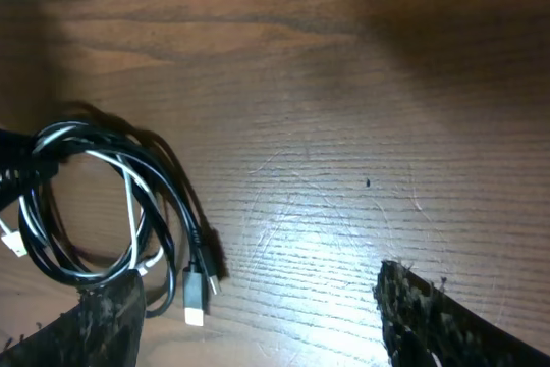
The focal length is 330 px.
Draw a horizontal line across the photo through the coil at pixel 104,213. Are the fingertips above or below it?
below
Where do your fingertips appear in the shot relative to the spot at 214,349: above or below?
above
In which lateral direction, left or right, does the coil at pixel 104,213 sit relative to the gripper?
left
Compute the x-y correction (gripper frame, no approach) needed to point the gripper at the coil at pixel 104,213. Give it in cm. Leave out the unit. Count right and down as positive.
(-11, 5)
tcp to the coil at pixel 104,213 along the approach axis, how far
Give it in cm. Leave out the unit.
14
